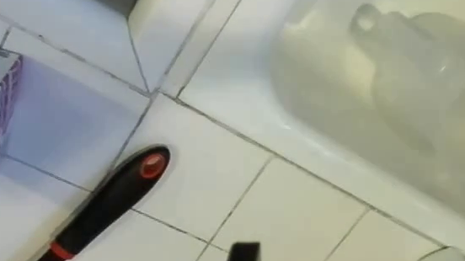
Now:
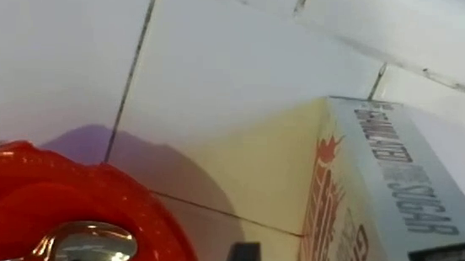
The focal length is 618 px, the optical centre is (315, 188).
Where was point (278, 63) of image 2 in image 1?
out of view
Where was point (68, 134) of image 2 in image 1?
out of view
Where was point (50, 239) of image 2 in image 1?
out of view
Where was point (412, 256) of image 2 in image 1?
out of view
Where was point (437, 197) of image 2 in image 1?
out of view
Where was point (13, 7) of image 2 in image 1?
out of view
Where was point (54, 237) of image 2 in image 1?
out of view
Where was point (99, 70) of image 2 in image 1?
out of view
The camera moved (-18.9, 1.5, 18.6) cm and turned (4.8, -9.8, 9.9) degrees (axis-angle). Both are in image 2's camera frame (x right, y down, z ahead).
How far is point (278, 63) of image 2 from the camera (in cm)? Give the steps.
Same point in image 1: out of view, so can't triangulate
Depth ~ 30.0 cm
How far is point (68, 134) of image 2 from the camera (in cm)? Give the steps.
Same point in image 1: out of view, so can't triangulate
Depth ~ 30.6 cm
